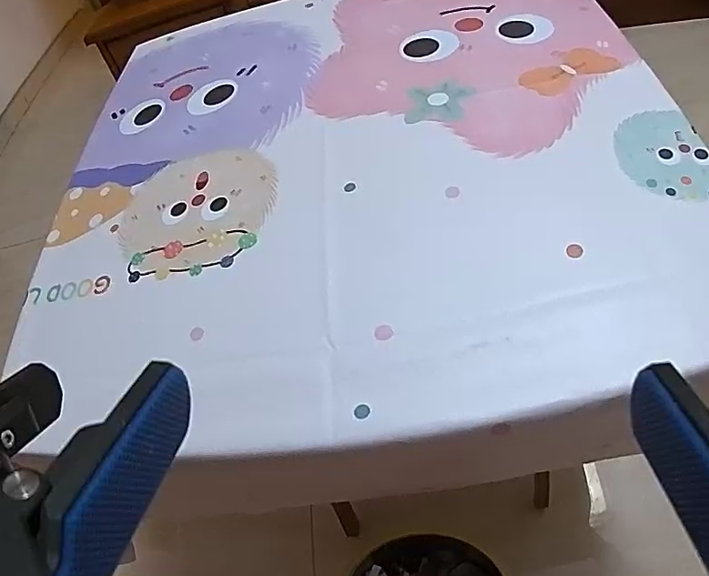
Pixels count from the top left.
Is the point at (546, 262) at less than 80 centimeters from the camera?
Yes
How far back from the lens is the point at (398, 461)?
36.8 centimeters
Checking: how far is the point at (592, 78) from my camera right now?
48.1 centimeters
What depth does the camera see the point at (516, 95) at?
49.3 centimeters
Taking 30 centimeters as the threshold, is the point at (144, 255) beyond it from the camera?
Yes
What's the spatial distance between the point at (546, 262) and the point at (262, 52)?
47.1 centimeters
